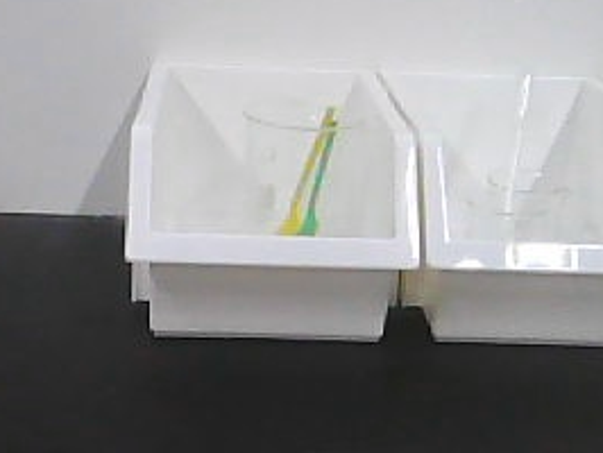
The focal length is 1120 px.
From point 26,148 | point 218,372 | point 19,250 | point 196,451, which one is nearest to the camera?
point 196,451

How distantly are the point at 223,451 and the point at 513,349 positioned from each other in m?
0.202

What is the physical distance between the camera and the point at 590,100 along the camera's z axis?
782mm

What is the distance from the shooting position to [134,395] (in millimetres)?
555

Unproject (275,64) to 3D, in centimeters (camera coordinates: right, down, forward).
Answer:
(-1.8, -11.4, 78.9)

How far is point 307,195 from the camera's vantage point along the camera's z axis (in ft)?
2.331

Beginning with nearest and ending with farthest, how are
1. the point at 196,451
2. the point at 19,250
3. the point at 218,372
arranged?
the point at 196,451 → the point at 218,372 → the point at 19,250

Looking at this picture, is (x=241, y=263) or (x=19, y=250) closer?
(x=241, y=263)

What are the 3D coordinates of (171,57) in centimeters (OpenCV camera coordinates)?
(-9.0, -11.7, 78.0)

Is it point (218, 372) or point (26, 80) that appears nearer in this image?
point (218, 372)

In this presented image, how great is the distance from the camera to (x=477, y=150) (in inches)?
31.73

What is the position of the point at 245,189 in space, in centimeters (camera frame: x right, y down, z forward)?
(-3.7, -2.5, 74.5)

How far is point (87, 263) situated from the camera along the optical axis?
0.718 m

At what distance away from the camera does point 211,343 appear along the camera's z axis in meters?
0.613

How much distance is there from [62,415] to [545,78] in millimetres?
441

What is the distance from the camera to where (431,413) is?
0.554 m

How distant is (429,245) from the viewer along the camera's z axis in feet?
1.950

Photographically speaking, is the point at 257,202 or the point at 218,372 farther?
the point at 257,202

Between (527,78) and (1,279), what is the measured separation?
388mm

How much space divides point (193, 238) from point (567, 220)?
0.954ft

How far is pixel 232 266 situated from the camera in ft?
1.927

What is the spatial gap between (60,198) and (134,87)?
99 mm

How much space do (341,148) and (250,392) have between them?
18.7 cm
